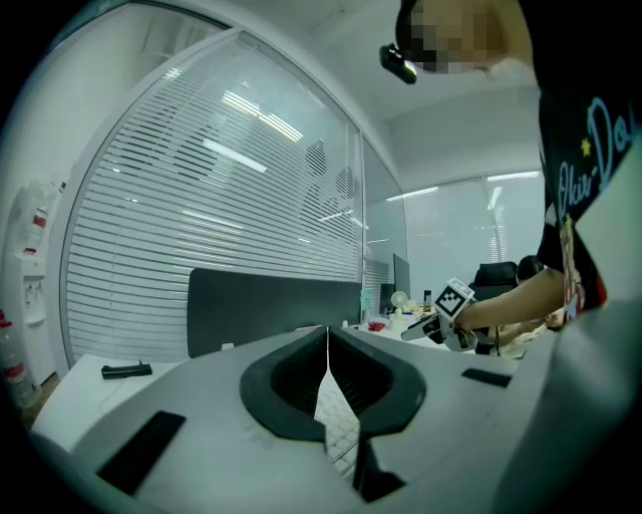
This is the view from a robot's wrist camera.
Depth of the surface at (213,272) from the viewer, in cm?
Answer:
32.8cm
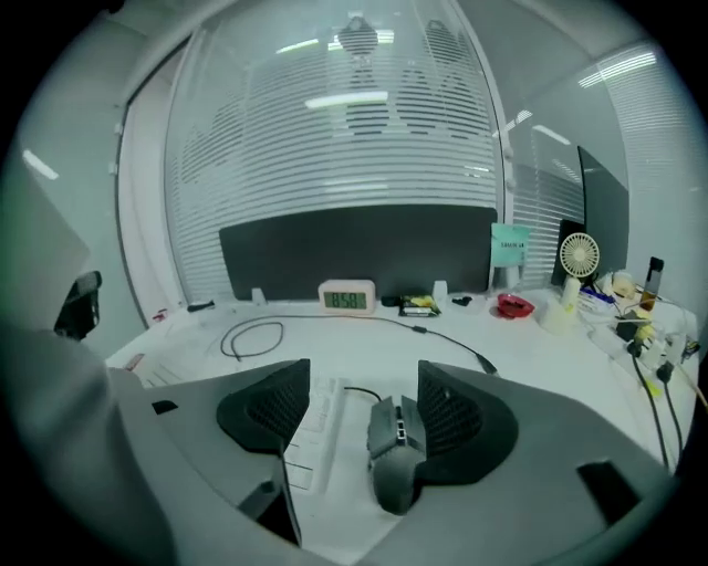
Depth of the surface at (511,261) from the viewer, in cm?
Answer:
36.7cm
